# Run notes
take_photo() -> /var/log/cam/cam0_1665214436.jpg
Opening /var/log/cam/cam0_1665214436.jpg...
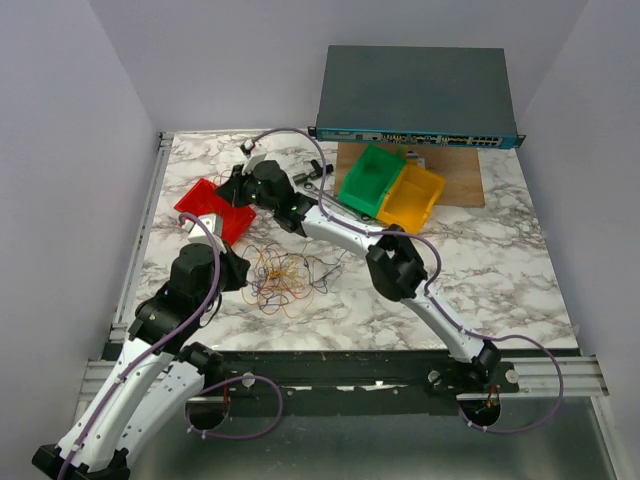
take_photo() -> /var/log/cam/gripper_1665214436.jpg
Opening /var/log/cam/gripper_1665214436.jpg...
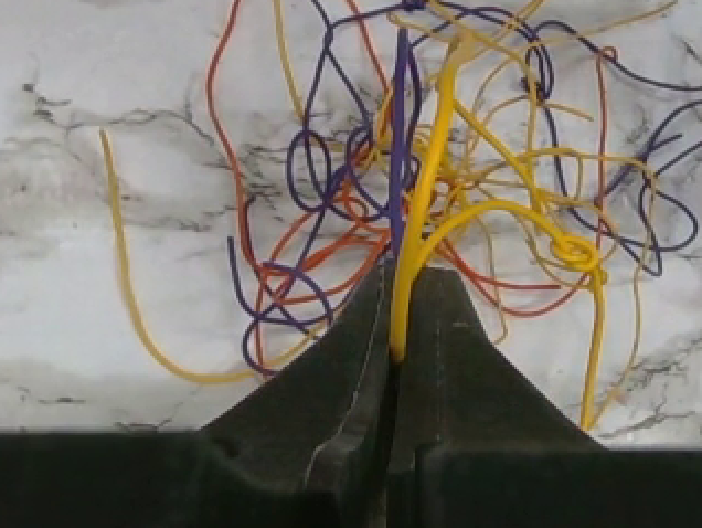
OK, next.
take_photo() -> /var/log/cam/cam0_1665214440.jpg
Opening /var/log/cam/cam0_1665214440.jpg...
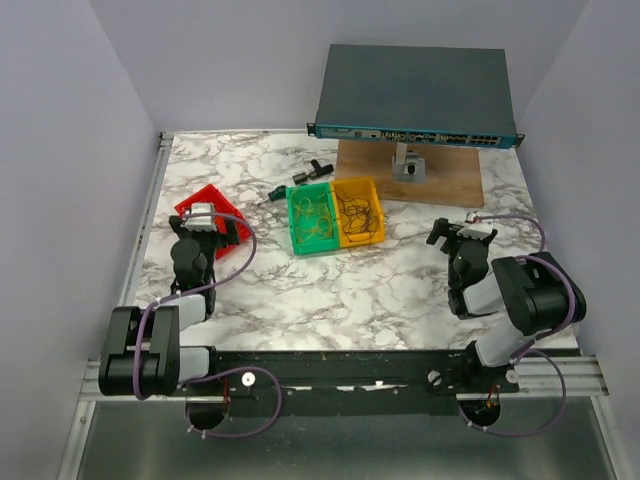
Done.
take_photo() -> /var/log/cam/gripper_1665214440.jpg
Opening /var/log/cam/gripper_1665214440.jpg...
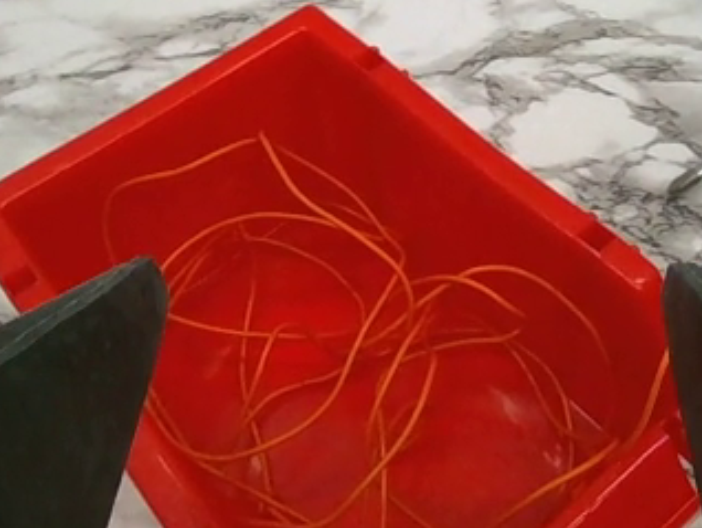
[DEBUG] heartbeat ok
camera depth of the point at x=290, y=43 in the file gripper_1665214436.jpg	330 mm
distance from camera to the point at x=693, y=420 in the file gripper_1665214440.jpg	132 mm
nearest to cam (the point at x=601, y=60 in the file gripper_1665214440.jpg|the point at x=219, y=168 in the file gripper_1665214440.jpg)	the point at x=219, y=168 in the file gripper_1665214440.jpg
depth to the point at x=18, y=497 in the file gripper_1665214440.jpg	107 mm
